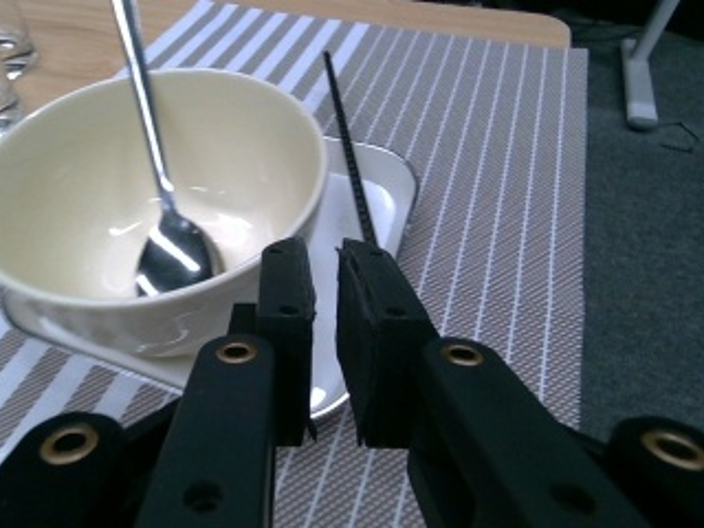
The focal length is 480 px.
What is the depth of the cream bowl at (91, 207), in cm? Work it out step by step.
Real size: about 13.1 cm
Edges: (31, 331), (248, 77)
Size in the image = sqrt((248 - 31)^2 + (331 - 77)^2) = 334 px
Depth = focal length * real size / size in the image = 480 * 13.1 / 334 = 18.8 cm
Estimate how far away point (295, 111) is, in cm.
17.5
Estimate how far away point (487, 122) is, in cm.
28.0
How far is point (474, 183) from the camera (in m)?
0.25
